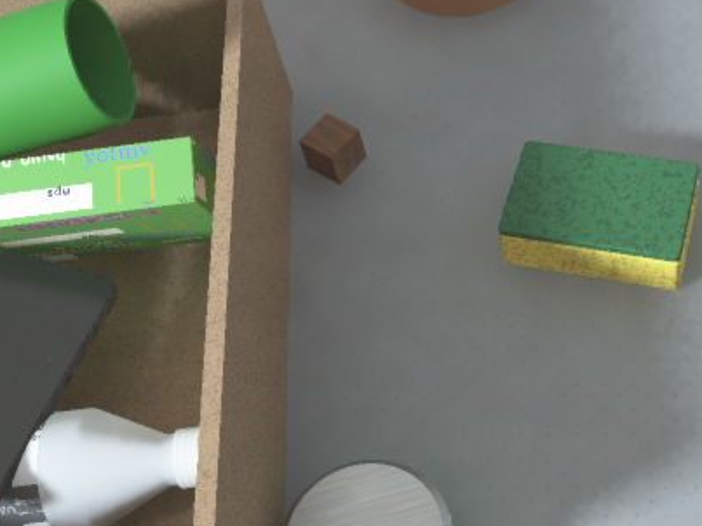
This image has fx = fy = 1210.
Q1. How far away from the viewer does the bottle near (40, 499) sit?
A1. The depth is 61.0 cm.

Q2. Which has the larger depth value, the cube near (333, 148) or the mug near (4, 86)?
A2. That's the cube.

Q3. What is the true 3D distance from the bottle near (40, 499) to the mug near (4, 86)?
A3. Just about 21.0 cm.

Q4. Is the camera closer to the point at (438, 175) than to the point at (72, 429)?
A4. nope

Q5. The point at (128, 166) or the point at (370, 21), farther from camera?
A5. That would be the point at (370, 21).

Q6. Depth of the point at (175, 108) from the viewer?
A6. 81.2 cm from the camera.

